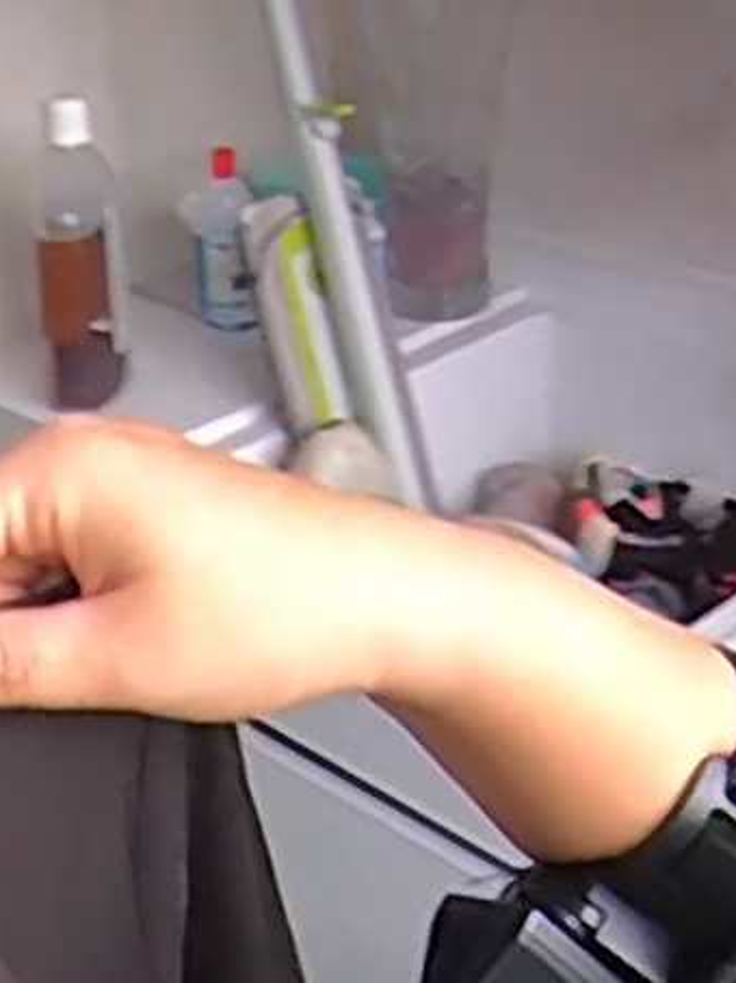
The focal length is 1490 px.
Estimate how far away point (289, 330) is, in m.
1.299
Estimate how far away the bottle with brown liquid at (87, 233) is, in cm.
132.8
